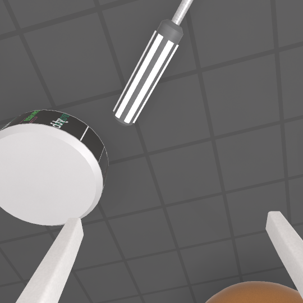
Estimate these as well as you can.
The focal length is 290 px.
Depth comparison of the surface at <20, 265> and the surface at <44, 79>: the farther is the surface at <20, 265>.
Of the can at <45, 168> and the surface at <274, 249>, nearest the camera position is the can at <45, 168>.
The screwdriver at <150, 67> is at a depth of 18.7 centimetres.
The range from the camera to the surface at <63, 167> is 20.1 centimetres.
